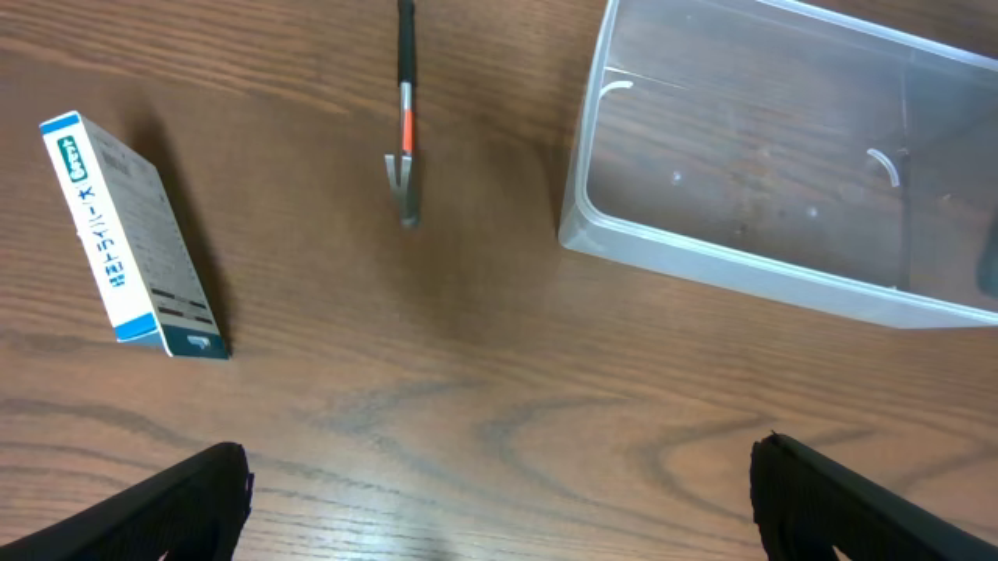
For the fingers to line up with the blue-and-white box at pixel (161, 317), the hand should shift eighteen centimetres left.
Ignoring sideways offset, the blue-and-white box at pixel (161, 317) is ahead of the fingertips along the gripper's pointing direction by sixteen centimetres.
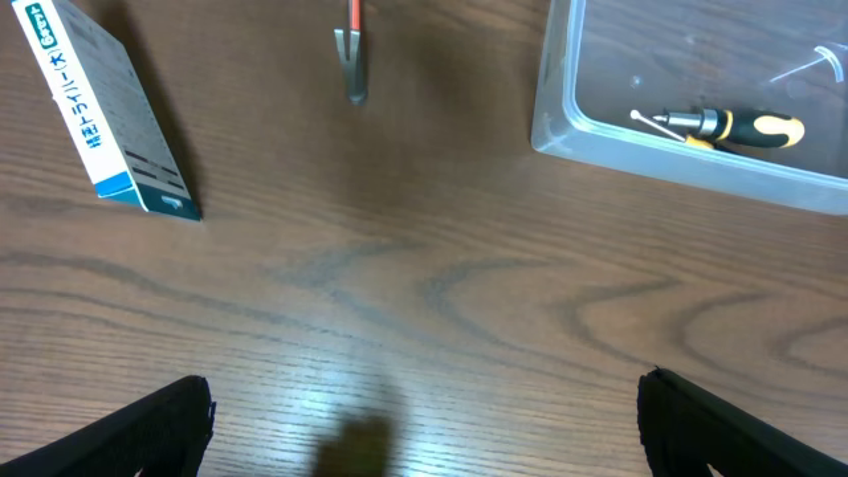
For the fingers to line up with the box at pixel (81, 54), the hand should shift twenty-one centimetres left.
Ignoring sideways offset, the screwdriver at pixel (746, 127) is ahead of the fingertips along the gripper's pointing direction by twenty-nine centimetres.
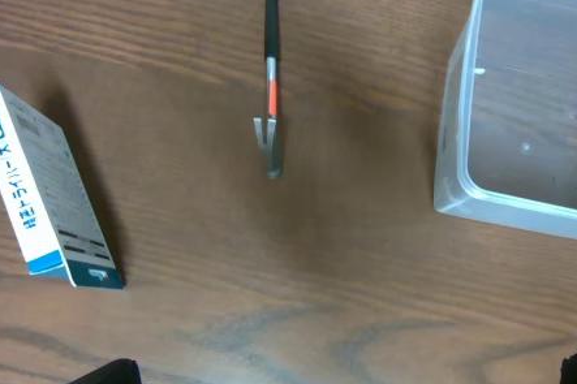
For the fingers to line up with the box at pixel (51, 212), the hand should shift nineteen centimetres left.
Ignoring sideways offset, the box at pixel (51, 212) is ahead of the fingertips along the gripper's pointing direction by eighteen centimetres.
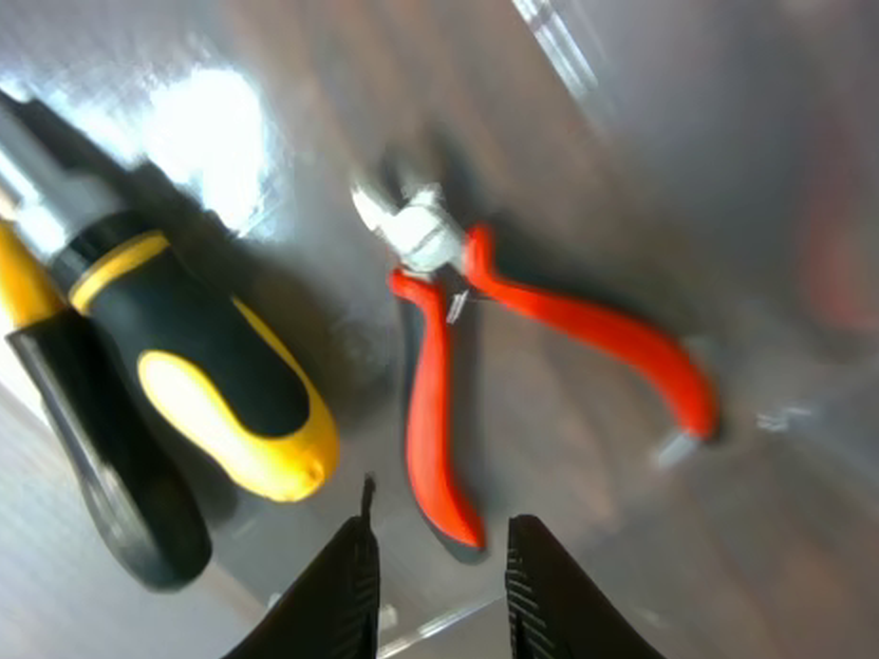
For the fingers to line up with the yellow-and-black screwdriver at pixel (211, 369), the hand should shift five centimetres left.
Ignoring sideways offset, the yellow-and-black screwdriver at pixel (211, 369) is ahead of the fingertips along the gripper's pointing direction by five centimetres.
